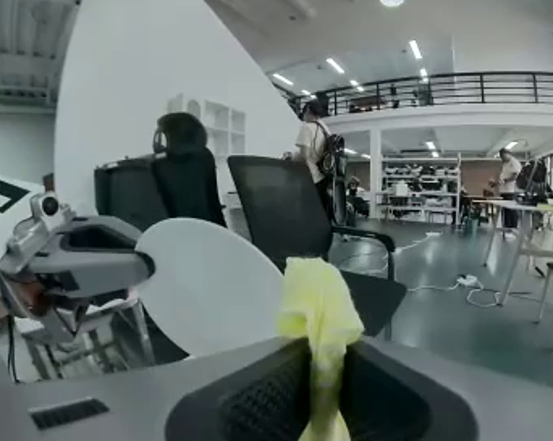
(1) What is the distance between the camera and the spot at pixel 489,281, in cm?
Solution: 165.8 cm
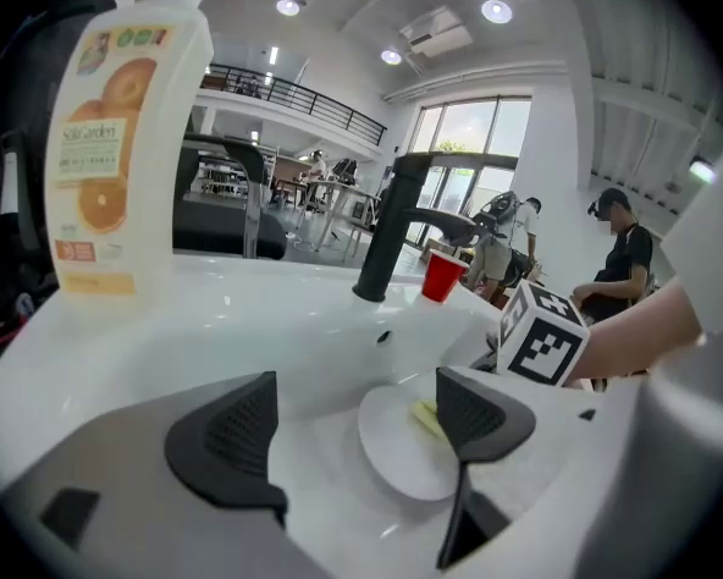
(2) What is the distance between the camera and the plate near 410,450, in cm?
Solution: 18.9 cm
